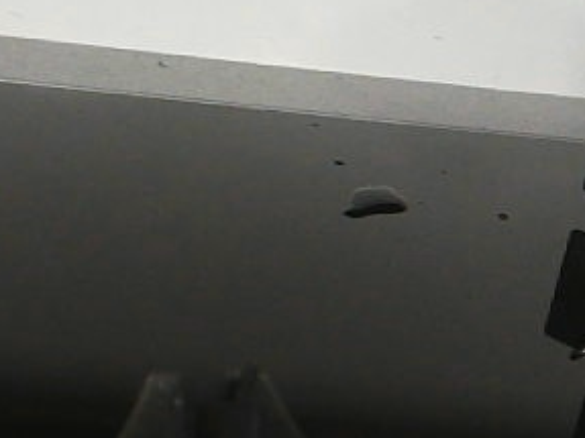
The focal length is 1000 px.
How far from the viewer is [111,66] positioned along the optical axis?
52.9 centimetres

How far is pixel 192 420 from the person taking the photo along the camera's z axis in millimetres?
100

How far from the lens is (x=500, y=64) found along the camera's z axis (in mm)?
584

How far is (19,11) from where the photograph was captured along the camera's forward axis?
0.542 m

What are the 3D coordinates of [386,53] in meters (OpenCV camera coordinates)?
(0.053, -0.094, 0.575)

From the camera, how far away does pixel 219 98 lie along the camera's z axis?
50.4cm

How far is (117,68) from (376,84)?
14.7 centimetres

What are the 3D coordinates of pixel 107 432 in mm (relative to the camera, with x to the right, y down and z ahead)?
(-47, 54, 253)

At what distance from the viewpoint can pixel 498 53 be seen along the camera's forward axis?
581 millimetres

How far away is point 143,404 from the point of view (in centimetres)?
10.4

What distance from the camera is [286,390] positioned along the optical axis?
28.4 cm

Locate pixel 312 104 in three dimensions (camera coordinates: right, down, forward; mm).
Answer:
(10, -59, 515)

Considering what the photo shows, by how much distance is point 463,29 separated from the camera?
57.2cm
